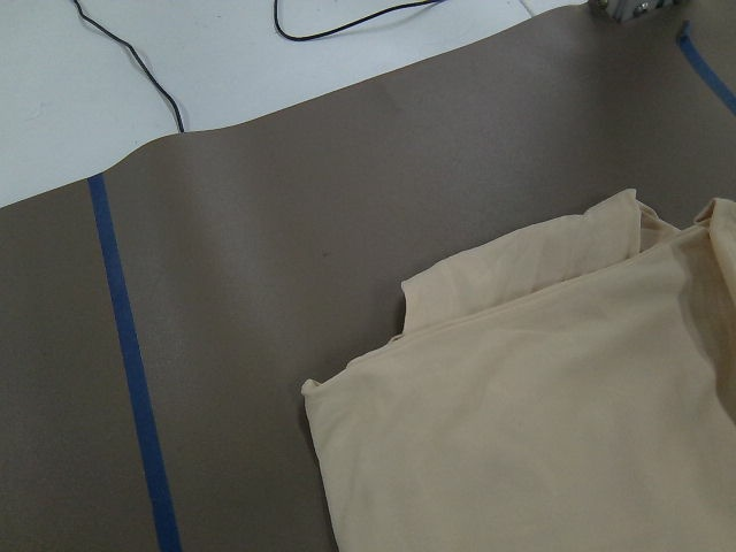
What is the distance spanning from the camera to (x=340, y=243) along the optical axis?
317mm

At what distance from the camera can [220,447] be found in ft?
0.89

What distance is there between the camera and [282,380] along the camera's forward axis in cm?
28.4

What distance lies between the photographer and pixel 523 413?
0.878ft

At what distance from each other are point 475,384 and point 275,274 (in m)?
0.13

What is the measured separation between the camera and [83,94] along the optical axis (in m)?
0.53

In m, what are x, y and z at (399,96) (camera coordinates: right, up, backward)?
(0.021, 0.124, -0.363)

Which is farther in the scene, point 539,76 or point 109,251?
point 539,76

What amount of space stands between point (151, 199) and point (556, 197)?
251mm

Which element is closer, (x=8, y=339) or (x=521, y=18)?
(x=8, y=339)

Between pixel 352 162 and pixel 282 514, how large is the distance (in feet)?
0.68

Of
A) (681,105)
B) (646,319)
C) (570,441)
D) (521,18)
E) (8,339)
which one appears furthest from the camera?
(521,18)

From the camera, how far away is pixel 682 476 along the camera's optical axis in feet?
0.82

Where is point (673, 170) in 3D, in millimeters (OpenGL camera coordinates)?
(184, 66, -322)

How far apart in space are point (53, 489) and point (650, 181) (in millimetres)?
370

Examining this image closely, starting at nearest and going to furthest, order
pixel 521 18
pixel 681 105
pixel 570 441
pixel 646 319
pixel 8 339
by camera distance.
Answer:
pixel 570 441, pixel 646 319, pixel 8 339, pixel 681 105, pixel 521 18

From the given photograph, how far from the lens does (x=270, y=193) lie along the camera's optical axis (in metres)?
0.34

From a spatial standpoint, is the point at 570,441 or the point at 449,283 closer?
the point at 570,441

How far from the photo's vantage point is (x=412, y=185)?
331 millimetres

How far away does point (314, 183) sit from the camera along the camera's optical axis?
1.105 feet

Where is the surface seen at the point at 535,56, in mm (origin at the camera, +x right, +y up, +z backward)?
(115, 153, -369)

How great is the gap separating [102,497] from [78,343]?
87mm

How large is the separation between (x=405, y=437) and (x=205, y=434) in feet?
0.34
